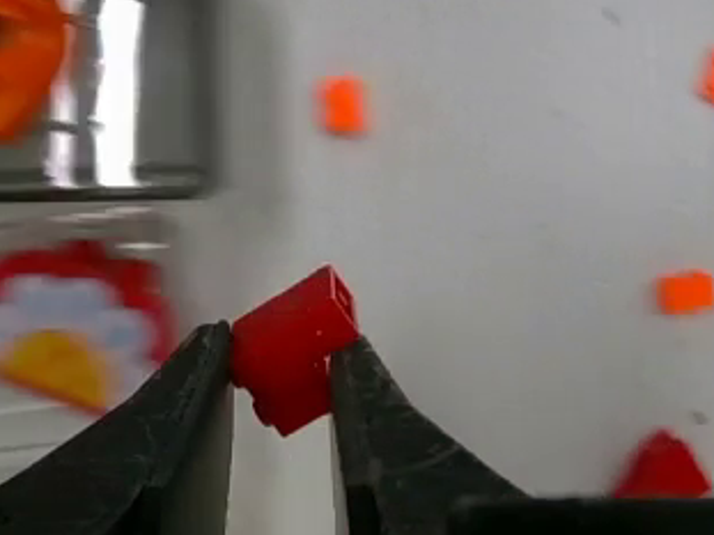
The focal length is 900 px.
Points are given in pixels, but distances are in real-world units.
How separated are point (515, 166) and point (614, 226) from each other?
36mm

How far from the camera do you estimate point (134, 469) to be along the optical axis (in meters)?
0.088

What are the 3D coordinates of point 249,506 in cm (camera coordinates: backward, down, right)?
(-28.4, 7.5, -3.4)

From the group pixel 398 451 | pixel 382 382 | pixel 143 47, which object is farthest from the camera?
pixel 143 47

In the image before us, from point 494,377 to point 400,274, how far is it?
4.4cm

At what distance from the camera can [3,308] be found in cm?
24.1

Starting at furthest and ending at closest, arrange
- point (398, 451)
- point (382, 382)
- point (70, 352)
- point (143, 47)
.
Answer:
1. point (143, 47)
2. point (70, 352)
3. point (382, 382)
4. point (398, 451)

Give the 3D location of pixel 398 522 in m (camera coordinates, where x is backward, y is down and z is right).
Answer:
(-0.072, 0.020, 0.003)

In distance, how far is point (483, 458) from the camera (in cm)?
28.7

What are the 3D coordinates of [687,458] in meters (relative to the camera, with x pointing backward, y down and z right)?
(-0.279, 0.058, 0.101)

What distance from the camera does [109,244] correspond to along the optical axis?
0.902 ft

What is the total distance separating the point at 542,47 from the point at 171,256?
0.132 meters

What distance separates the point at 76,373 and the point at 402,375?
0.327 ft

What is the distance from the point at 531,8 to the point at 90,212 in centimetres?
15.0

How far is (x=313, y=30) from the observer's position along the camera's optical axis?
10.86 inches

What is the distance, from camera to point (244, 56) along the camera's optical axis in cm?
27.5

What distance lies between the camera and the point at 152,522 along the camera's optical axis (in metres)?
0.088

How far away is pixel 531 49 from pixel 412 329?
9.4 centimetres

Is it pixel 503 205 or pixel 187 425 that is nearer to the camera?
pixel 187 425

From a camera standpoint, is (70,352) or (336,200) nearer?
(70,352)

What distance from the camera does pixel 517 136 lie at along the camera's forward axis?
28.1 cm

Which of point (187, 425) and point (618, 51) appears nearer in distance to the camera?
point (187, 425)

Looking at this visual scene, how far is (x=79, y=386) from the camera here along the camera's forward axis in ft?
0.801
